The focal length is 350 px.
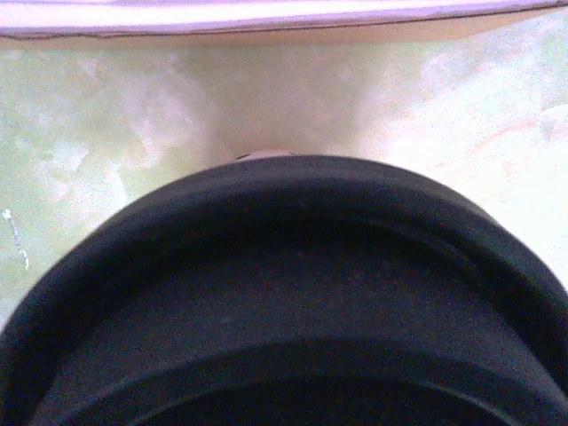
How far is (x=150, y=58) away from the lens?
13.2 centimetres

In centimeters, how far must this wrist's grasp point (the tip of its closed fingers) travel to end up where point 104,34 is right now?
9.1

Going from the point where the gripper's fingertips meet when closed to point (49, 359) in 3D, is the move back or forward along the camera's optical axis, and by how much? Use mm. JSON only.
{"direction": "back", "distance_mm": 50}

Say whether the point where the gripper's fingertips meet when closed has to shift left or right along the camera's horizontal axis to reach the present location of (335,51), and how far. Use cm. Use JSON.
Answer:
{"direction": "right", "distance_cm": 1.8}

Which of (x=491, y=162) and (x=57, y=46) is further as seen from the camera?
(x=491, y=162)

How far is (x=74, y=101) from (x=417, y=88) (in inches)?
5.46

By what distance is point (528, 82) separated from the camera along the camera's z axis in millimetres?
145

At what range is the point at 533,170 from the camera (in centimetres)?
15.8

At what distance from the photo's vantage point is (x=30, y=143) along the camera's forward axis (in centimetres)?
13.9

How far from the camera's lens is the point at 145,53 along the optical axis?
13.1cm

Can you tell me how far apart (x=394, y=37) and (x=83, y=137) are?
0.427ft

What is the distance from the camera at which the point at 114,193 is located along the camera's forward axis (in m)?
0.15

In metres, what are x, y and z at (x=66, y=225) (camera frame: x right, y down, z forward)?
(-0.097, 0.005, 0.151)

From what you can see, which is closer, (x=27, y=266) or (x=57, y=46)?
(x=57, y=46)

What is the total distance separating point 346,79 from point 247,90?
4.0 cm

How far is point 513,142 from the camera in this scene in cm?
15.3

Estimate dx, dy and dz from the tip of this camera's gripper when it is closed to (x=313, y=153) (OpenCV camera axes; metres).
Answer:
(0.010, -0.062, 0.055)

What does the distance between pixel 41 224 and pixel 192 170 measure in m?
0.07

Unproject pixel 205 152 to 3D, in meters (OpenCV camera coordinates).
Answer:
(-0.034, -0.026, 0.145)

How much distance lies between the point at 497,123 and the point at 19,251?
0.22 meters

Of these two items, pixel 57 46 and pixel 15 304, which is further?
pixel 15 304

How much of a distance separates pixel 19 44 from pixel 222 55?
0.244 feet

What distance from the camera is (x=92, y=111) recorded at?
0.449 feet

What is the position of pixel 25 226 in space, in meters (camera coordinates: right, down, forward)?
(-0.115, 0.006, 0.150)

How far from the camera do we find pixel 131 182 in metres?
0.15
